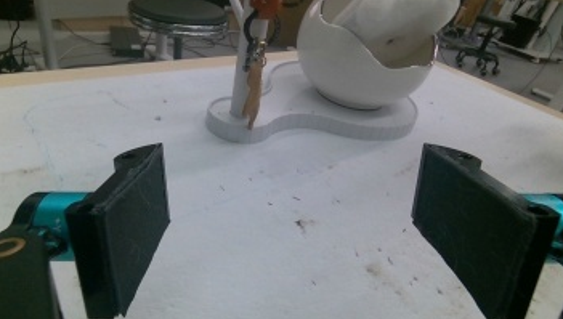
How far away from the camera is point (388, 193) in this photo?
0.275 metres

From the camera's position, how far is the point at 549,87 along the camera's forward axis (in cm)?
308.1

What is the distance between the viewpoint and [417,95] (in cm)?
48.3

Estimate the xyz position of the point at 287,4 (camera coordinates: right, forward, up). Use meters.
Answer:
(0.037, 2.254, 1.004)

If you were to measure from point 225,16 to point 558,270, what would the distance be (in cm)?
106.3

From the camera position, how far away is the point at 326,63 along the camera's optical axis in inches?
12.79

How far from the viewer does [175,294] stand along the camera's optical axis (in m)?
0.165

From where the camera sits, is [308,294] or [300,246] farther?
[300,246]

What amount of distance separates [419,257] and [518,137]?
0.299 m

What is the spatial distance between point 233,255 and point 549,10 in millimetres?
4445

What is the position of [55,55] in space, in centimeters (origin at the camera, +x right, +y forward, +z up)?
(-103.6, 152.5, 47.8)

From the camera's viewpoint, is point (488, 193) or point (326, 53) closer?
point (488, 193)

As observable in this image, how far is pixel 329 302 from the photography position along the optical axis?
0.181m

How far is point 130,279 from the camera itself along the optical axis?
7.5 centimetres

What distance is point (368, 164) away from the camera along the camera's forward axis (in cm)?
30.5

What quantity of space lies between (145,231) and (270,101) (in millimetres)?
266

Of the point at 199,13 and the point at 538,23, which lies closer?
the point at 199,13
